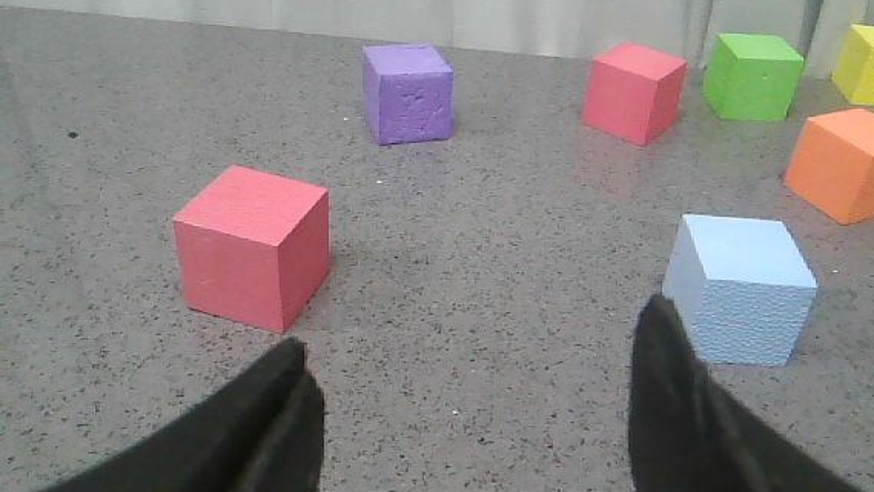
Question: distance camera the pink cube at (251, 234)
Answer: 0.387 m

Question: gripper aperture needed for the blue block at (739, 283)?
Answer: 0.088 m

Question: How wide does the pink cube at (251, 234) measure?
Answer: 0.092 m

